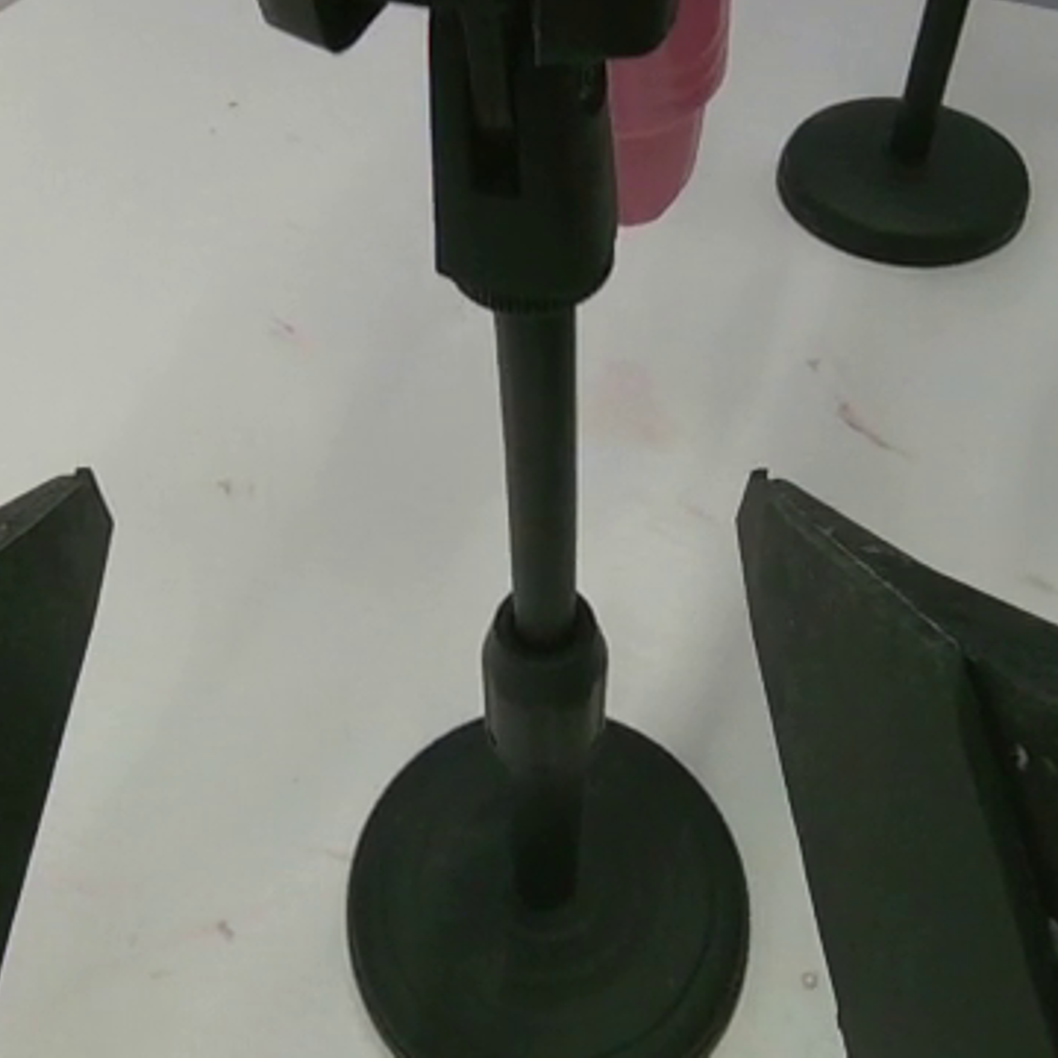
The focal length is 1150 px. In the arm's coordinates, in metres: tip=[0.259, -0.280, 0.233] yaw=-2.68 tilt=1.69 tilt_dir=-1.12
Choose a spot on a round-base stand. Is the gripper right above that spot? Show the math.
Round-base stand: pixel (627, 971)
Going straight down, the gripper lands at: (419, 511)
Error right in the image: about 0.034 m
Error up in the image: about 0.013 m (measured in the arm's xy plane; from this camera angle, the point appears below the landing spot)
Image right, in the arm's axes = (cos(yaw), sin(yaw)) = (cos(-2.68), sin(-2.68)) = (-0.895, -0.445)
Image up, in the arm's axes = (-sin(yaw), cos(yaw)) = (0.445, -0.895)
Move = error right * image right + error up * image up = 0.034 * (-0.895, -0.445) + 0.013 * (0.445, -0.895) = (-0.025, -0.027) m
Goal = tip + move = (0.259, -0.280) + (-0.025, -0.027) = (0.234, -0.307) m
Length of the move = sqrt((-0.025)^2 + (-0.027)^2) = 0.037 m
Lined up (within 0.02 m)? 0.037 >= 0.02, so no
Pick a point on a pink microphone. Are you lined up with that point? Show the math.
Pink microphone: pixel (659, 89)
Going straight down, the gripper lands at: (419, 511)
Error right in the image: about 0.039 m
Error up in the image: about 0.069 m
Image right, in the arm's axes = (cos(yaw), sin(yaw)) = (cos(-2.68), sin(-2.68)) = (-0.895, -0.445)
Image up, in the arm's axes = (-sin(yaw), cos(yaw)) = (0.445, -0.895)
Move = error right * image right + error up * image up = 0.039 * (-0.895, -0.445) + 0.069 * (0.445, -0.895) = (-0.004, -0.079) m
Goal = tip + move = (0.259, -0.280) + (-0.004, -0.079) = (0.255, -0.359) m
Length of the move = sqrt((-0.004)^2 + (-0.079)^2) = 0.079 m
Lined up (within 0.02 m)? 0.079 >= 0.02, so no
